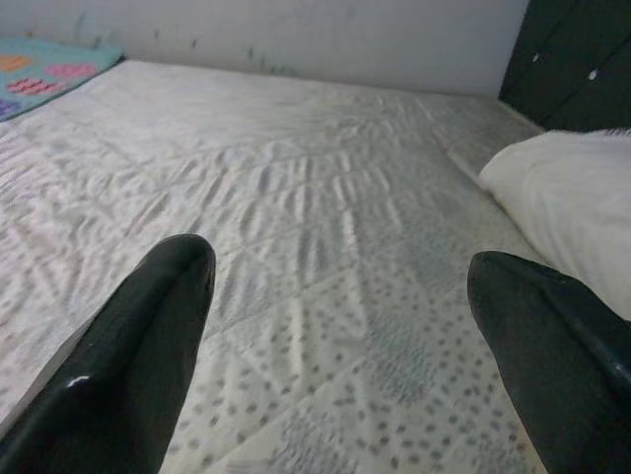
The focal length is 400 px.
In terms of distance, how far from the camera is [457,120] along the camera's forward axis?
1.06m

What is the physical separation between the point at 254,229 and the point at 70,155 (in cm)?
37.1

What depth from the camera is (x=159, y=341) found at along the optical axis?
6.8cm

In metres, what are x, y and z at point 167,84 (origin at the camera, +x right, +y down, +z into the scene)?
(-0.420, -0.410, 1.072)

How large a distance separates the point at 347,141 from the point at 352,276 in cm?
45.9

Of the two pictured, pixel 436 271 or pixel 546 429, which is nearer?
pixel 546 429

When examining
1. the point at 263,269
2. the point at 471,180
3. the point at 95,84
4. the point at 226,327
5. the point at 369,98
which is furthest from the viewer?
the point at 369,98

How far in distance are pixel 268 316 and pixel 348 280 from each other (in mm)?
106

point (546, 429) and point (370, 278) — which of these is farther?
point (370, 278)

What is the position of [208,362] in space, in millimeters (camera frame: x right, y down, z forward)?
(-98, 107, 340)

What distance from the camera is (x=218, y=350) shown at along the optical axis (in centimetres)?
35.3

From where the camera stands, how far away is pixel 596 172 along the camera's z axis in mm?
509

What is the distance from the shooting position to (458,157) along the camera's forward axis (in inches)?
33.54

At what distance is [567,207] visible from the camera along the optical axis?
505 millimetres

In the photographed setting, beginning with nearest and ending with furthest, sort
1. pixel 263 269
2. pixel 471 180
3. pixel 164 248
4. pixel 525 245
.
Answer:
pixel 164 248
pixel 263 269
pixel 525 245
pixel 471 180

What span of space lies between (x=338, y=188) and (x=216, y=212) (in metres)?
0.21

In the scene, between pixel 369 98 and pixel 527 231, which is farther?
pixel 369 98

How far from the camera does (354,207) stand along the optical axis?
1.991 feet

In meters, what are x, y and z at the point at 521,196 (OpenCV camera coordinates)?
(0.293, -0.061, 0.596)

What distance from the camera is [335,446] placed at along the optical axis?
0.963ft

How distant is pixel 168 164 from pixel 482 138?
0.72 meters

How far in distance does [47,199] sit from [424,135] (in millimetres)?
755

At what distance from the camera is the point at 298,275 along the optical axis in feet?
1.49
